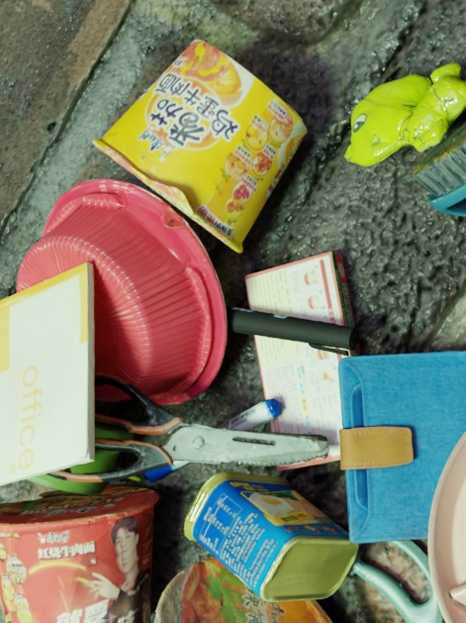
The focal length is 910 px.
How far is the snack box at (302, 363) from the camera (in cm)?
69.7
